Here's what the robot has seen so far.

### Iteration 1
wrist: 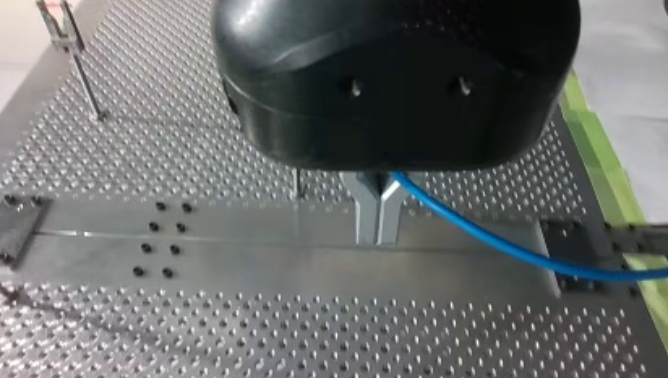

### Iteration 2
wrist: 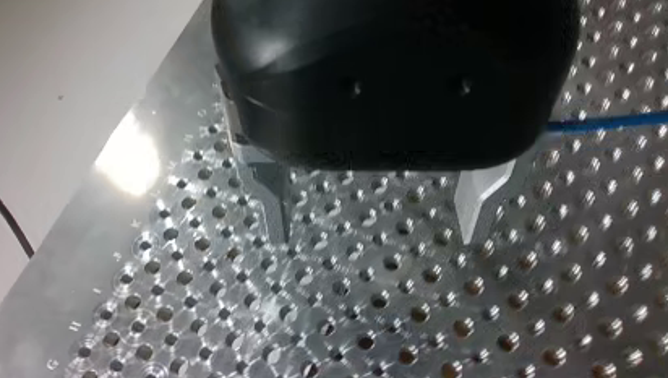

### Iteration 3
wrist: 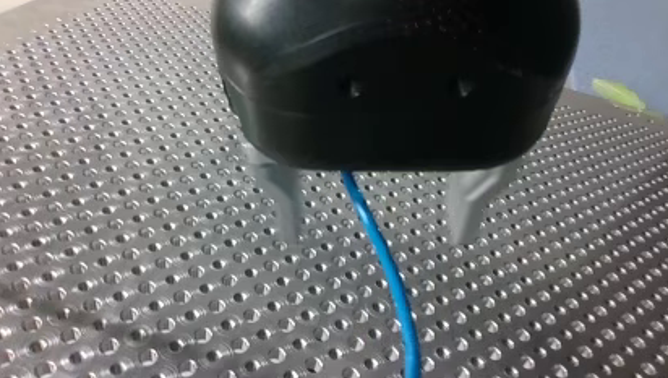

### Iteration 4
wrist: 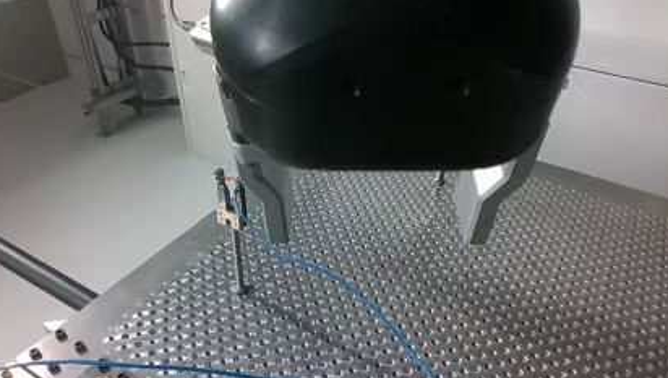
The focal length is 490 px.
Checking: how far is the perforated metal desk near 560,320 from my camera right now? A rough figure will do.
~575mm.

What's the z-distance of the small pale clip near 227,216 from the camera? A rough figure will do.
~520mm.

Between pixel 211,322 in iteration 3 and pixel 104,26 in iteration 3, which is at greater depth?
Pixel 104,26 in iteration 3.

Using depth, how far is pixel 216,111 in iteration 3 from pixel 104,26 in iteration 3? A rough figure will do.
~197mm.

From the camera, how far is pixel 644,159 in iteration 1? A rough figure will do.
~669mm.

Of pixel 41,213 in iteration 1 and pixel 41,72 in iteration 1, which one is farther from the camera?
Pixel 41,72 in iteration 1.

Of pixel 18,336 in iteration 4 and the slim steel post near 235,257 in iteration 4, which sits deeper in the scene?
Pixel 18,336 in iteration 4.

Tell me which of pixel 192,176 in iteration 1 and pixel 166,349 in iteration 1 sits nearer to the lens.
Pixel 166,349 in iteration 1.

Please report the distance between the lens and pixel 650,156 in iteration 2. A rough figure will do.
~251mm.

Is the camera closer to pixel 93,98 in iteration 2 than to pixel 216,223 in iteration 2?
No.

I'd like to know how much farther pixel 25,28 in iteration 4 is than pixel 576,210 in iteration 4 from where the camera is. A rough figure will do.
~1780mm.

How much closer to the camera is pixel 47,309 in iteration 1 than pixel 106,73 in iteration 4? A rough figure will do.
1805mm.

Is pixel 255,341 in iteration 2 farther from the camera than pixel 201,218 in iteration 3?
No.

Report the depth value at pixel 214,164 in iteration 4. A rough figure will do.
~2097mm.

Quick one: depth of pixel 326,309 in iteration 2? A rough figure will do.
~237mm.

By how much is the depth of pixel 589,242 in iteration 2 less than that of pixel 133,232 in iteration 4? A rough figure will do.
1498mm.

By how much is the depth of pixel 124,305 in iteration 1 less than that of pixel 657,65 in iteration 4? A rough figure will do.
604mm.

